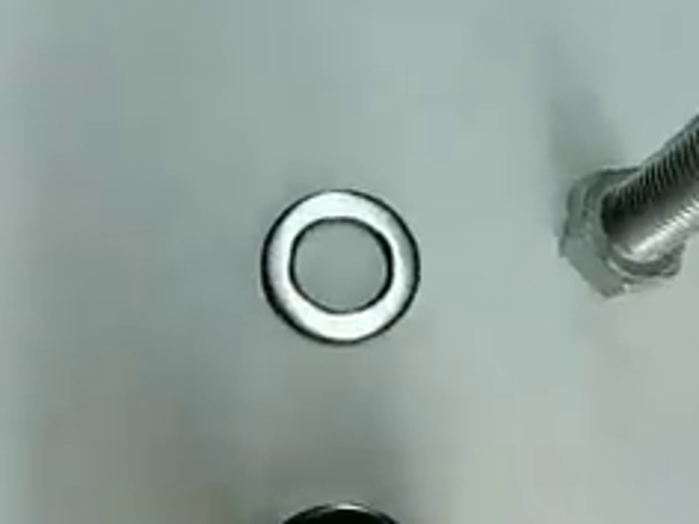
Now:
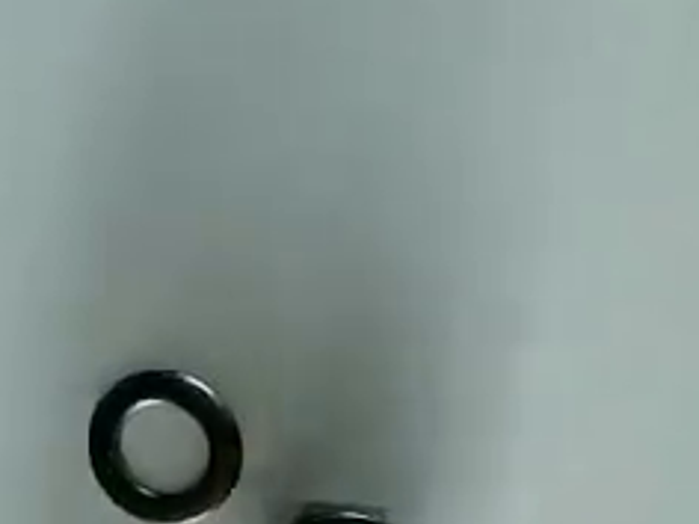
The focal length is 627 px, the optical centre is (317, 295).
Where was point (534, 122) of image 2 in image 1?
out of view
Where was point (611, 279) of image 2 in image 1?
[646, 68]
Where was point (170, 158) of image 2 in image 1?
[275, 40]
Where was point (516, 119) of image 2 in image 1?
out of view
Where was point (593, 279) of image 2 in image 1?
[634, 69]
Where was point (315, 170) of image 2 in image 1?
[399, 27]
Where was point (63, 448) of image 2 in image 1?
[237, 305]
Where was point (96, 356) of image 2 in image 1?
[253, 207]
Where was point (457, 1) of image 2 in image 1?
out of view
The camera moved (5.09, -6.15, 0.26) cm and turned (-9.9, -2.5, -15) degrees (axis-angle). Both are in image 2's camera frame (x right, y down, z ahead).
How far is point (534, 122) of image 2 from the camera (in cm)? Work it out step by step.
In image 1: out of view, so can't triangulate
Estimated depth ~ 14.3 cm
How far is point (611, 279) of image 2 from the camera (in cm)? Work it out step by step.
In image 1: (646, 68)
Lens distortion: too large to triangulate
Estimated depth ~ 14.1 cm
